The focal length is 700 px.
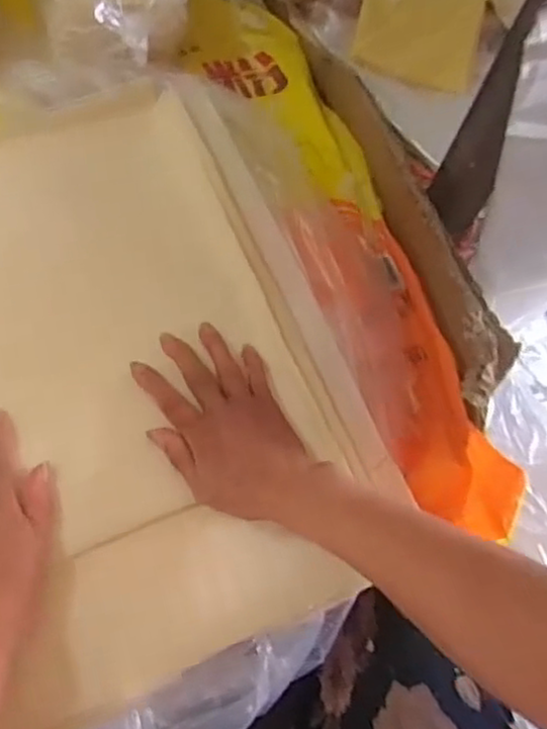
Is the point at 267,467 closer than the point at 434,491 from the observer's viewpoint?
Yes

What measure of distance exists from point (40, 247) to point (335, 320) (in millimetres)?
264

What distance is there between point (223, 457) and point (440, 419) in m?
0.21

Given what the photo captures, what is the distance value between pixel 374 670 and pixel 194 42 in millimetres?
663

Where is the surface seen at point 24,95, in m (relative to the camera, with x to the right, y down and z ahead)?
(-0.245, -0.265, 0.647)

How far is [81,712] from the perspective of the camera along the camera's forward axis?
461mm

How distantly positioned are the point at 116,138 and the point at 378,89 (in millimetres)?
256

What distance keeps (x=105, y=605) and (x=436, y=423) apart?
30.8 cm

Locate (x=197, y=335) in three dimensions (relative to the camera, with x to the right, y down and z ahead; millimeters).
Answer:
(-64, -25, 573)

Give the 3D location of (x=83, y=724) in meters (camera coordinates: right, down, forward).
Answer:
(-0.126, 0.234, 0.460)

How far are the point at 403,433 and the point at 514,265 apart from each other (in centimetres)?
16.5

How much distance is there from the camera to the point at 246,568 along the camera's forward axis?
0.52m

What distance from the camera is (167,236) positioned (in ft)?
2.02

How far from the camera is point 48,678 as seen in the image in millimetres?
459

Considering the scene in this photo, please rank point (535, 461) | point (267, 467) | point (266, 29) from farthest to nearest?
point (266, 29)
point (535, 461)
point (267, 467)

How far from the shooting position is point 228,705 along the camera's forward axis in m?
0.49

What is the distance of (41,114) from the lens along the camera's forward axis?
640 mm

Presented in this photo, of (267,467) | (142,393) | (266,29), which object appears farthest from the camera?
(266,29)

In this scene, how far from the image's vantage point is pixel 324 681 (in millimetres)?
602

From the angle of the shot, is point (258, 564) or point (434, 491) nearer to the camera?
point (258, 564)

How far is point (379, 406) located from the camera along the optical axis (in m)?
0.57

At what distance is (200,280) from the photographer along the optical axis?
60.0 cm

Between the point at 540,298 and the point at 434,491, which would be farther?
the point at 434,491
